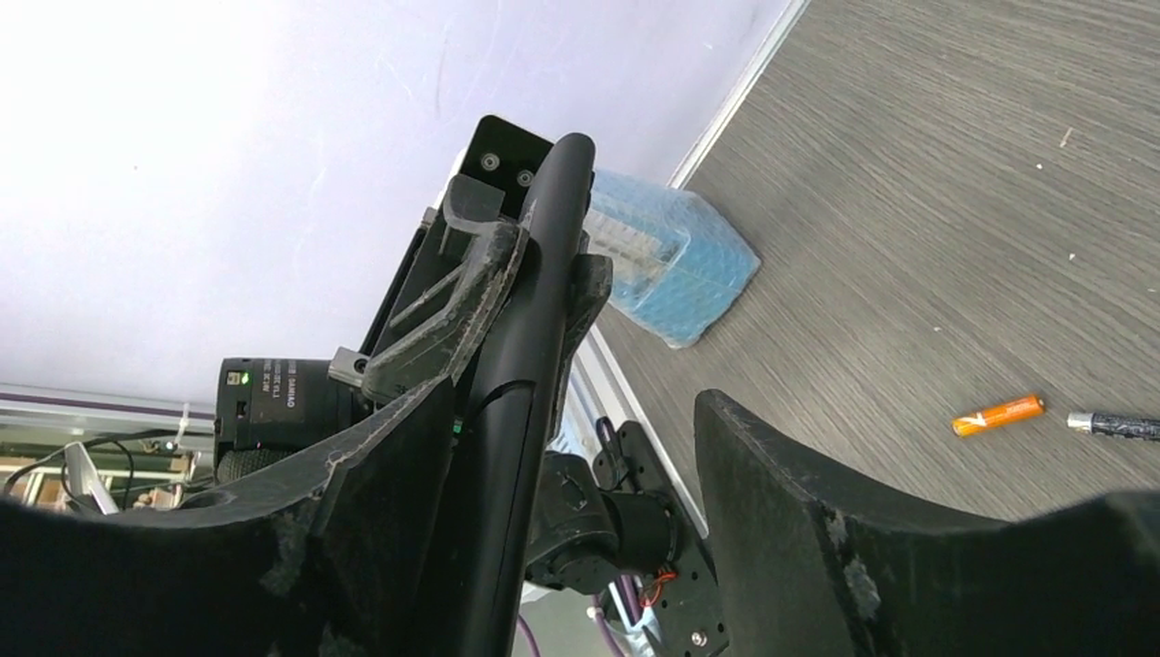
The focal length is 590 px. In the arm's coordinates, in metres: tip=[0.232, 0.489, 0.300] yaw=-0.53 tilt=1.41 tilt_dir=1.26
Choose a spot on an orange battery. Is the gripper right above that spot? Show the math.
Orange battery: at (1021, 409)
Going straight down, the gripper lands at: (571, 397)
Offset right in the image ≈ 0.020 m
Offset up in the image ≈ 0.041 m (as if seen from straight overhead; perspective puts the point's pixel below the landing spot)
Image right, in the arm's axes = (cos(yaw), sin(yaw)) = (cos(-0.53), sin(-0.53)) = (0.863, -0.506)
Image up, in the arm's axes = (-sin(yaw), cos(yaw)) = (0.506, 0.863)
Move = offset right * image right + offset up * image up = 0.020 * (0.863, -0.506) + 0.041 * (0.506, 0.863) = (0.038, 0.025) m
Target = tip + move = (0.232, 0.489) + (0.038, 0.025) = (0.270, 0.514) m
Distance to move = sqrt(0.038^2 + 0.025^2) = 0.045 m
Lined up (within 0.02 m)? 0.045 >= 0.02, so no
